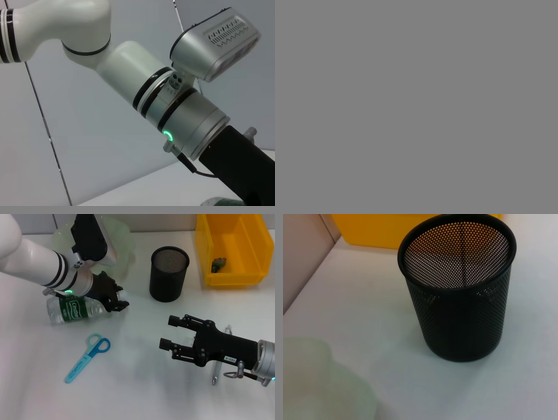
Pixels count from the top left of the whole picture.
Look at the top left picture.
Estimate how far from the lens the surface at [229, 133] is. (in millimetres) around 366 millimetres
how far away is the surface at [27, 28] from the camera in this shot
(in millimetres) around 390 millimetres
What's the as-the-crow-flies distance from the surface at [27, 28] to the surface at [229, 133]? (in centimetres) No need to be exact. around 24 centimetres
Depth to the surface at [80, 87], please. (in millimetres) around 846 millimetres
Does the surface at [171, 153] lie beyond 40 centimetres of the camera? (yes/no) yes
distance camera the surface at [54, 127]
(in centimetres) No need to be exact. around 83 centimetres
